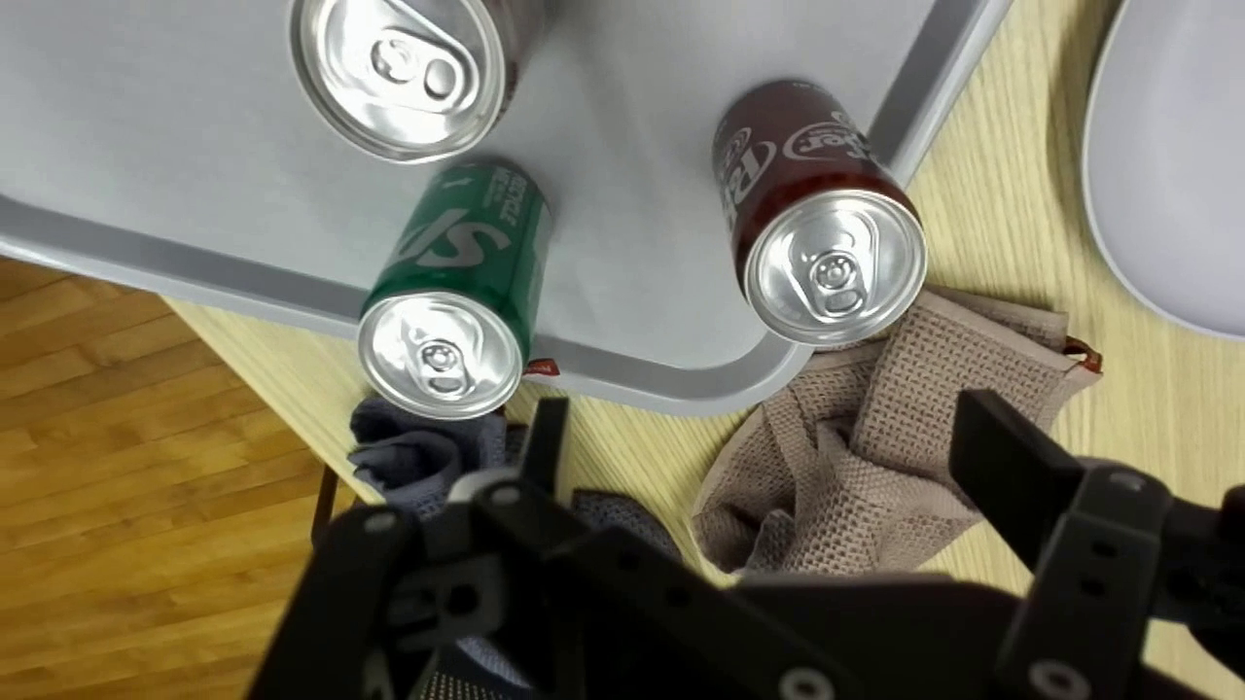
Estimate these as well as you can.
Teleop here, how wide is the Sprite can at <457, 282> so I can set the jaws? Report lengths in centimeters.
5.2 centimeters or so.

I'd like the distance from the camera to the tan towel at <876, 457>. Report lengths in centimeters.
About 33.3 centimeters.

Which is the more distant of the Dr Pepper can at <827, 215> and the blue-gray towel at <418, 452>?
That's the blue-gray towel.

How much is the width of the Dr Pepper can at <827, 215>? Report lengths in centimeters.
Maybe 5.1 centimeters.

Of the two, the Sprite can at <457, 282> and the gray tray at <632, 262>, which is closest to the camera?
The nearer one is the Sprite can.

